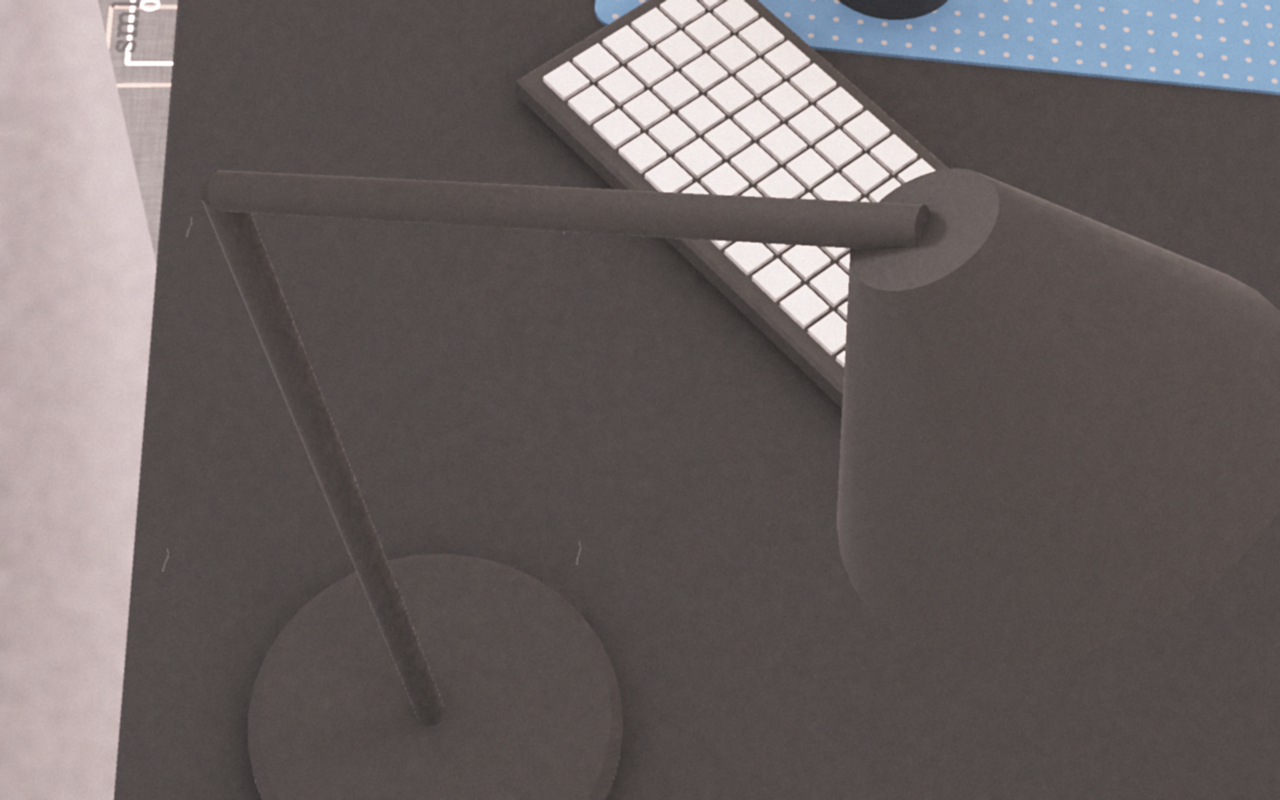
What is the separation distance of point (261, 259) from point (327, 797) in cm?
29.8

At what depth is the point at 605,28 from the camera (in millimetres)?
1108

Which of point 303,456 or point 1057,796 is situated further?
point 303,456

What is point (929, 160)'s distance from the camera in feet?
3.53

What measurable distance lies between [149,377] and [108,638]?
2.197ft

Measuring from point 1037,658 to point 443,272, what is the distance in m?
0.54

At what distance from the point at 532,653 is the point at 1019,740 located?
0.21m

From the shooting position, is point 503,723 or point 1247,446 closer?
point 1247,446

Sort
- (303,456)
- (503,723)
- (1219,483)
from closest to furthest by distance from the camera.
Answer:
1. (1219,483)
2. (503,723)
3. (303,456)

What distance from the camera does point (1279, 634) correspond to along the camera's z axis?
3.172 feet

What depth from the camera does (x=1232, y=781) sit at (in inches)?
36.56

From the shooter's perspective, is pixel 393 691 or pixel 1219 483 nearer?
pixel 1219 483

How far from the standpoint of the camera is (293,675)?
91.1 centimetres

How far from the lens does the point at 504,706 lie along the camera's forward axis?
90.9cm

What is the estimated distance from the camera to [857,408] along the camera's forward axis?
0.57 meters

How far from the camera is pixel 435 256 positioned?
41.27 inches

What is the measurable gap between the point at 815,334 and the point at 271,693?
0.29 metres

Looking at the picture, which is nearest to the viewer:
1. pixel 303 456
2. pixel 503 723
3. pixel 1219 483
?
pixel 1219 483

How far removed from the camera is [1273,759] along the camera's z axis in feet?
3.07

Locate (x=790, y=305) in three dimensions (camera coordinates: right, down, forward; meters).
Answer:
(0.069, -0.043, 1.021)

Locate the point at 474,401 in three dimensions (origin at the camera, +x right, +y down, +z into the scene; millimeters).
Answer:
(-75, 1, 1007)

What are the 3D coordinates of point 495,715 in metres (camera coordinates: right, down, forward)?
(-0.059, 0.129, 0.906)

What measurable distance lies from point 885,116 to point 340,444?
0.43 meters
